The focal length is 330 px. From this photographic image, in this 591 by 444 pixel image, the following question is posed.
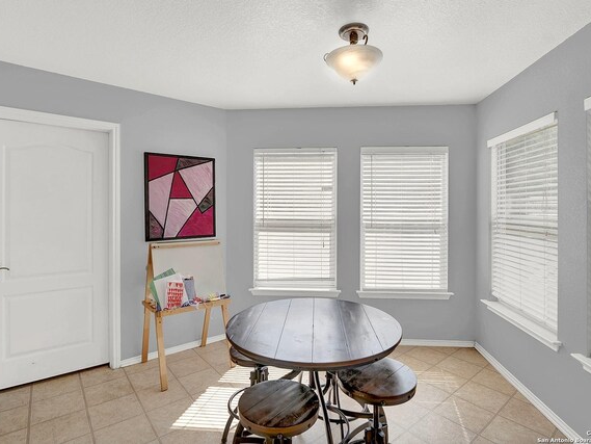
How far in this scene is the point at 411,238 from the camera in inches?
136

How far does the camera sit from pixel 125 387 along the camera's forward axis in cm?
269

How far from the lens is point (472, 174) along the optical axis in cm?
337

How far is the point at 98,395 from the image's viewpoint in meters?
2.57

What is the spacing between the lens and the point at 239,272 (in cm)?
366

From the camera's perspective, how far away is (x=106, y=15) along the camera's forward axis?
6.29ft

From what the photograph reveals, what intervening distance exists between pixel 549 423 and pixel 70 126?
4.23 meters

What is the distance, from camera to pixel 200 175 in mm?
3462

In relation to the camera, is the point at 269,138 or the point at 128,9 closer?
the point at 128,9

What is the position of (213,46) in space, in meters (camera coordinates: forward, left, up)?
(2.26, 0.56, 1.20)

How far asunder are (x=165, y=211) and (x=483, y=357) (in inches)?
134

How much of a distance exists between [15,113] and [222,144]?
1723 millimetres

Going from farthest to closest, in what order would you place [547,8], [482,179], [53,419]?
1. [482,179]
2. [53,419]
3. [547,8]

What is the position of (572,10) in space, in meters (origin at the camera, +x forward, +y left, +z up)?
(1.81, -1.55, 1.18)

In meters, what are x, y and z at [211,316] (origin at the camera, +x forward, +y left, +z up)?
(3.59, 0.91, -1.02)

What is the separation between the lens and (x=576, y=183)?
6.69ft

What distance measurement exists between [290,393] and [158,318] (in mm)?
1536

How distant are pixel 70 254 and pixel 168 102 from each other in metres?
1.66

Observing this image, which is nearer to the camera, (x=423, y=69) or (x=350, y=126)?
(x=423, y=69)

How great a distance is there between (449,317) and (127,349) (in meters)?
3.20

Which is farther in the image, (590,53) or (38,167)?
(38,167)

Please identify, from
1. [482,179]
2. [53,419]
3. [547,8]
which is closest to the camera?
[547,8]

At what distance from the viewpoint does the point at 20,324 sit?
8.76 feet
